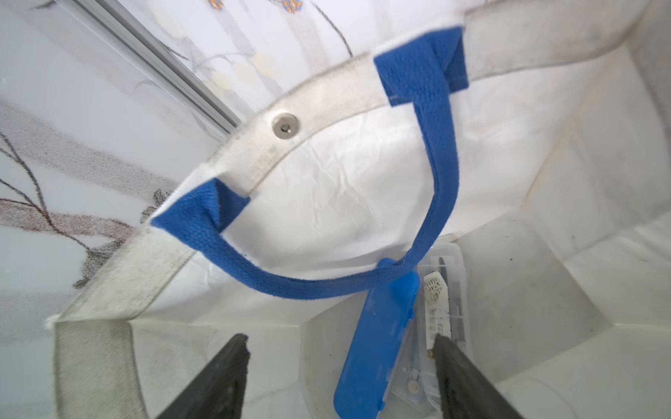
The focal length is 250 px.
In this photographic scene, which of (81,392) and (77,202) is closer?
(81,392)

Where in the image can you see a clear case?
[442, 294]

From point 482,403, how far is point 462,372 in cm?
1.0

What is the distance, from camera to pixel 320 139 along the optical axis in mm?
151

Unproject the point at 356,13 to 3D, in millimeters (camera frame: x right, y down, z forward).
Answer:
(24, -204, 275)

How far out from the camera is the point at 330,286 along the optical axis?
0.695ft

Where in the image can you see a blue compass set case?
(379, 341)

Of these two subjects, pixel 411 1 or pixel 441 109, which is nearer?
pixel 441 109

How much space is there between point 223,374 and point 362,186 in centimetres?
14.2

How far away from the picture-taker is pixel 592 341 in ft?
0.670

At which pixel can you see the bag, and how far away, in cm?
(364,185), 19.2 cm

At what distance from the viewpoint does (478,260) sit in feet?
0.859

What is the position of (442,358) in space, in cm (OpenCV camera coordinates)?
(3.6, 4.7, 8.4)

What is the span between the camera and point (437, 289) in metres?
0.237

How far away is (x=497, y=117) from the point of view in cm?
13.0

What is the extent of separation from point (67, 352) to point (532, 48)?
0.795 feet

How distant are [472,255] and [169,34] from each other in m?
0.486

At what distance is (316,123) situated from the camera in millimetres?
141

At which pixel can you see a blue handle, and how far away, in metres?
(437, 169), 0.150 metres

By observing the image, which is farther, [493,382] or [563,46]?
[493,382]

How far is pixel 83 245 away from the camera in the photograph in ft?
1.152
